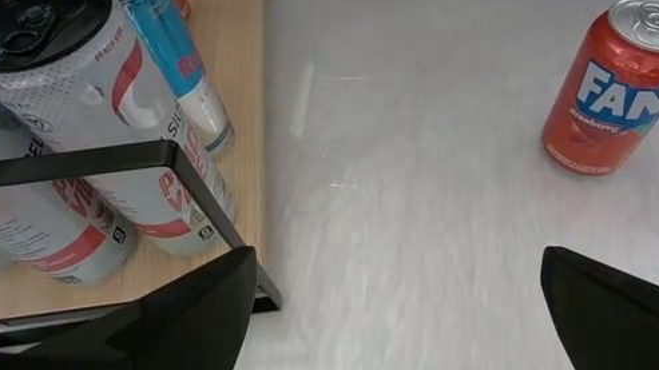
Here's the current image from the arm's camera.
Question: For this image, determine the depth of the orange Fanta can at pixel (619, 84).
Answer: Approx. 24.6 centimeters

Question: How far away does the spot at (74, 83) sit from the point where this was shot?
Answer: Approx. 15.6 centimeters

Question: What's the distance from my viewpoint to the spot at (544, 143)?
Answer: Approx. 33.2 centimeters

Question: Calculate the distance from the orange Fanta can at pixel (619, 84) to the spot at (193, 241).
Answer: Approx. 26.9 centimeters

Question: the camera and the spot at (70, 164) less than 8 centimeters apart?
Answer: Nope

Question: in the picture how much farther away the spot at (479, 231) is than the spot at (193, 241)
Answer: Approx. 5.1 centimeters

